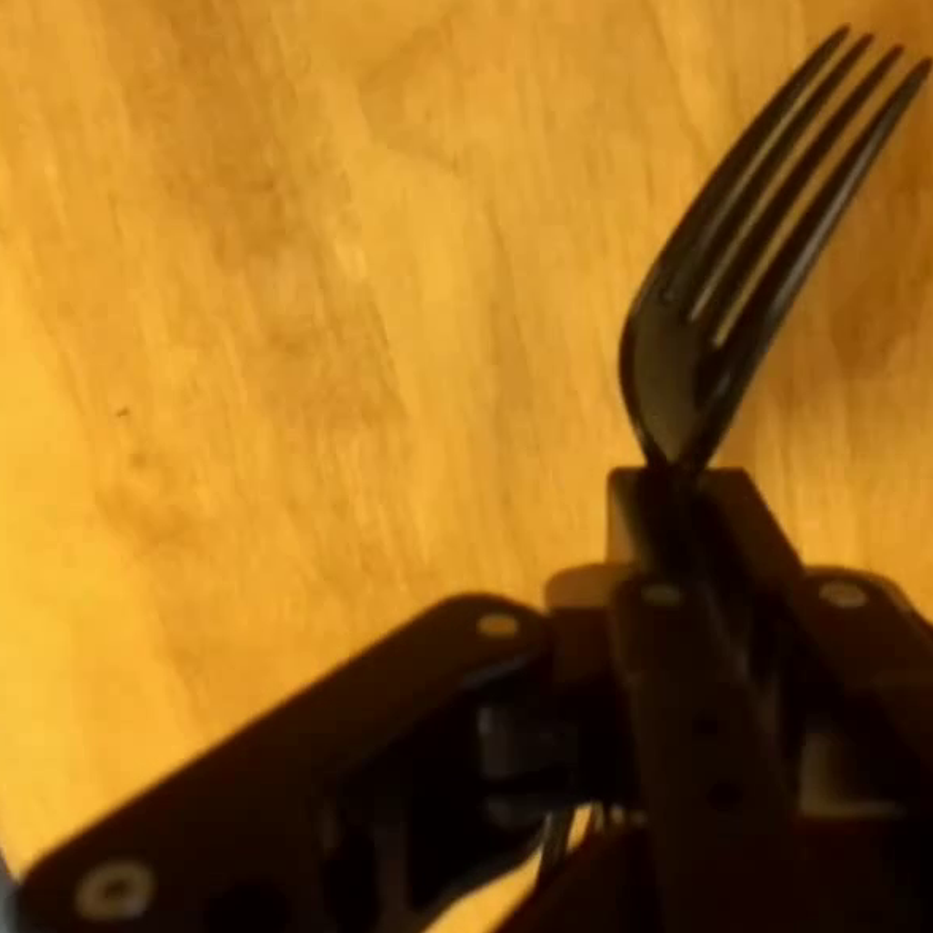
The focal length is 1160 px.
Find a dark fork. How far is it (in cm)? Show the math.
Pixel: (671, 376)
Opposite edges: (639, 440), (867, 33)
Apparent span = √((867 − 639)² + (440 − 33)²) = 467 px
Real span ≈ 6.6 cm
Depth = focal length × real span ÷ apparent span = 1160 × 6.6 ÷ 467 = 16.4 cm
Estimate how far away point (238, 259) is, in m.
0.214
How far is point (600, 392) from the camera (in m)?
0.204
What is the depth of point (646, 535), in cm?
14.7
